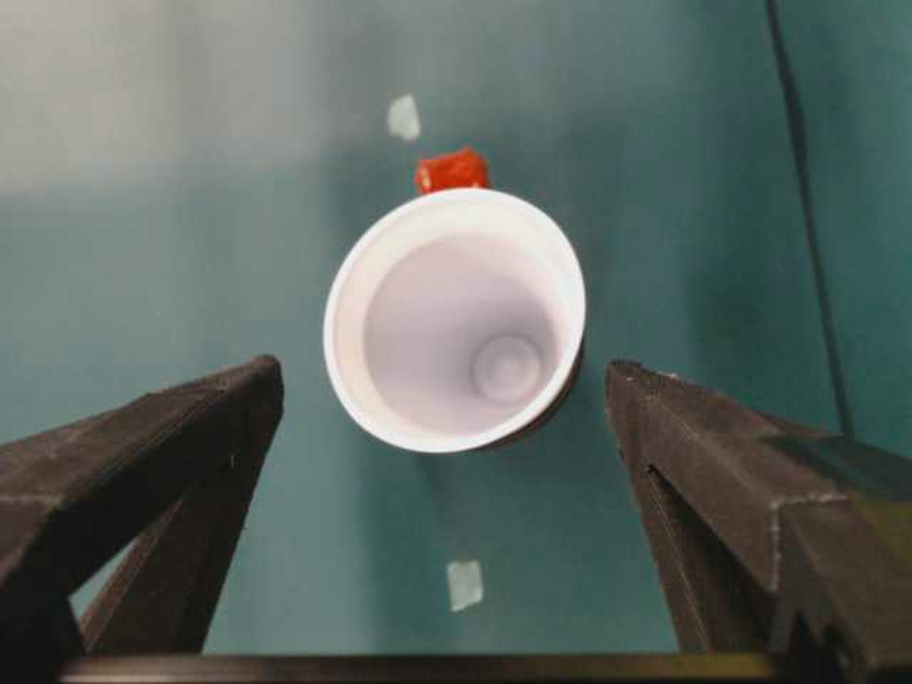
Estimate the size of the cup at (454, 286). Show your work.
Actual size ≈ 7.6 cm
Opposite edges: (454, 190), (454, 451)
Size in pixels = 451 - 190 = 261 px
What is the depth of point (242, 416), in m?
0.108
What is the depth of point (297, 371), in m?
0.339
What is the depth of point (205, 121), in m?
0.349
